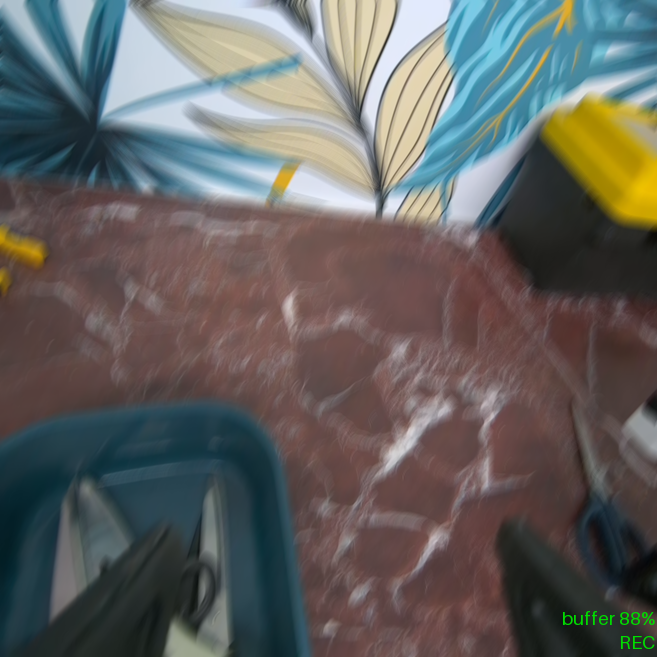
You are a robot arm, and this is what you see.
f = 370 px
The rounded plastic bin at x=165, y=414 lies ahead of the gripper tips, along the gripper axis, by 5 in.
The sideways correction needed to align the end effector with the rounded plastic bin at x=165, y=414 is 4 in left.
